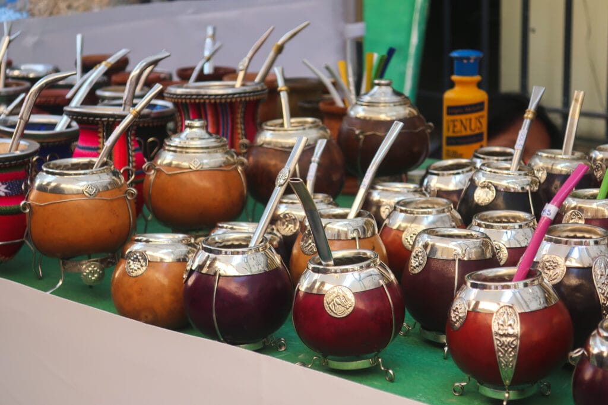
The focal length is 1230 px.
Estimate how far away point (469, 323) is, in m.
0.865
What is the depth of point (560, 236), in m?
0.937
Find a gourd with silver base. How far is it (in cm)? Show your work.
Location: (79, 214)
Endpoints: (67, 158), (94, 284)
Span in the image = sqrt((94 - 67)^2 + (284 - 158)^2) = 129 px
Physical span ≈ 11.9 cm
Distance = focal length * physical span / span in the image = 1230 * 11.9 / 129 = 113.5 cm
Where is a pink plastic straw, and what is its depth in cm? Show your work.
Location: (547, 221)
Endpoints: (514, 281), (581, 163)
Span in the image = sqrt((581 - 514)^2 + (281 - 163)^2) = 136 px
Physical span ≈ 9.8 cm
Distance = focal length * physical span / span in the image = 1230 * 9.8 / 136 = 88.6 cm
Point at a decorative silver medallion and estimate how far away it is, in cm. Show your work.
Location: (506, 340)
Endpoints: (505, 305), (507, 386)
Span in the image = sqrt((507 - 505)^2 + (386 - 305)^2) = 81 px
Physical span ≈ 5.6 cm
Distance = focal length * physical span / span in the image = 1230 * 5.6 / 81 = 85.0 cm
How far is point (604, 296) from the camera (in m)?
0.908
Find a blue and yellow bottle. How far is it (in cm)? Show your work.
Location: (465, 107)
Endpoints: (461, 156), (467, 49)
Span in the image = sqrt((467 - 461)^2 + (156 - 49)^2) = 107 px
Physical span ≈ 12.7 cm
Distance = focal length * physical span / span in the image = 1230 * 12.7 / 107 = 146.0 cm
